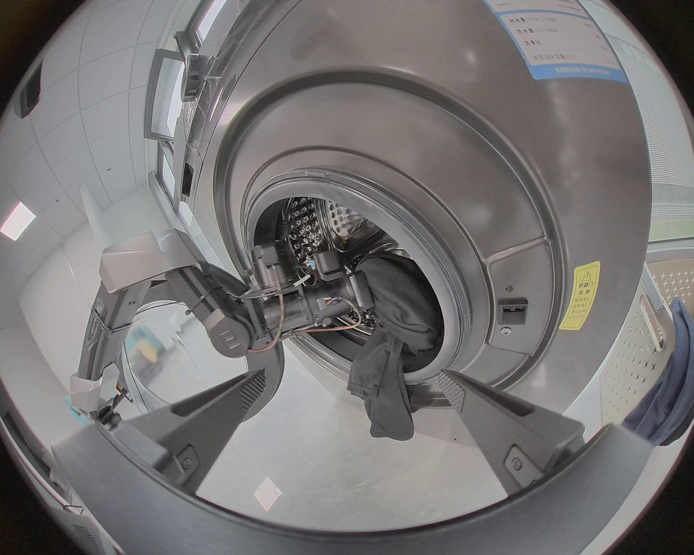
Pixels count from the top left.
- Which has the larger depth value, the spot at (472, 262) or the spot at (231, 181)? Tell me briefly.
- The spot at (231, 181), by depth.
- I want to know how far the spot at (192, 301) is from the camera. Roughly is fine. Tell me briefly.
- About 0.18m from the camera.
- Let me know the depth of the spot at (501, 295). Roughly is fine. Tell me briefly.
- 0.11m or so.
- Which lies at a shorter distance from the camera: the spot at (507, 172) or the spot at (261, 222)? Tell me briefly.
- Should be the spot at (507, 172).
